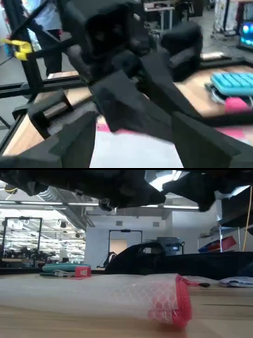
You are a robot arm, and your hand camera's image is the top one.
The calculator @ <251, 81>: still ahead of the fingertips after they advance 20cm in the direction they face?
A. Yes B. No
A
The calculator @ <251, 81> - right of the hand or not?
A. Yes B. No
A
